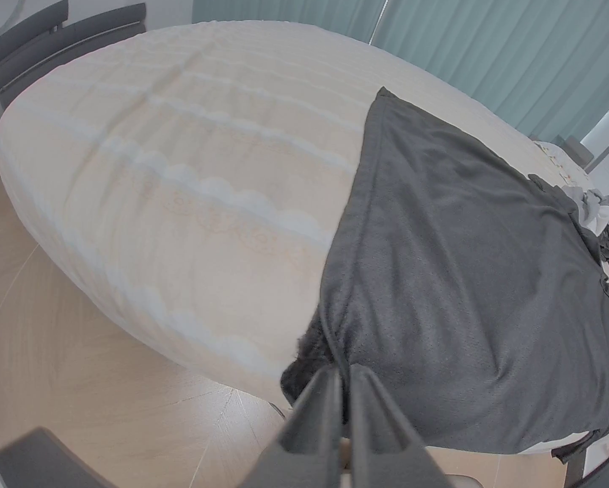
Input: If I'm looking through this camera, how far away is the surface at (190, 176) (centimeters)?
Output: 13.6 cm.
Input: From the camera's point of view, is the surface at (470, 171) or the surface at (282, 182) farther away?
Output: The surface at (470, 171).
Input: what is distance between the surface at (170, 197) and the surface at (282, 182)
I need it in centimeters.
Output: 7.1 cm.
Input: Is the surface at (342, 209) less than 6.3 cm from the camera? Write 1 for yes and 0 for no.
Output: 0
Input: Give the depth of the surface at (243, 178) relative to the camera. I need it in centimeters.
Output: 14.1 cm.
